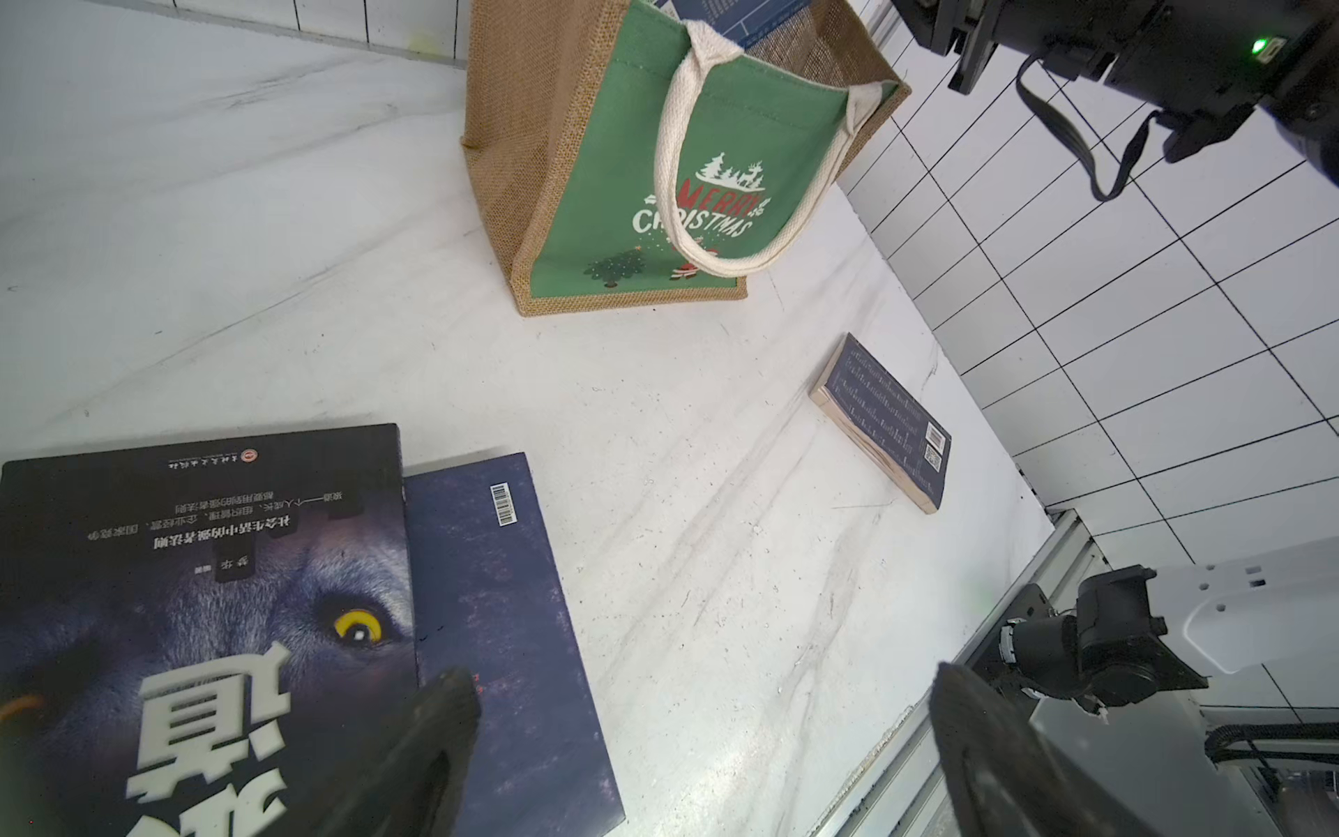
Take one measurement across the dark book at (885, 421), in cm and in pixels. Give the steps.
True span ≈ 18.5 cm
Edge pixels: (827, 363), (944, 480)
Apparent span = √((944 − 827)² + (480 − 363)²) = 165 px
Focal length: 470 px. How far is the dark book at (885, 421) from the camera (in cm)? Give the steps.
Depth = focal length × true span / apparent span = 470 × 18.5 / 165 = 52.7 cm
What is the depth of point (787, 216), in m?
0.394
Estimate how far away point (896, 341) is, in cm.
65.0
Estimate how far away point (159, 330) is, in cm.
26.6
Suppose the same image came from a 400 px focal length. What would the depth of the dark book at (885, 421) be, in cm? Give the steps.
Depth = focal length × true span / apparent span = 400 × 18.5 / 165 = 44.8 cm
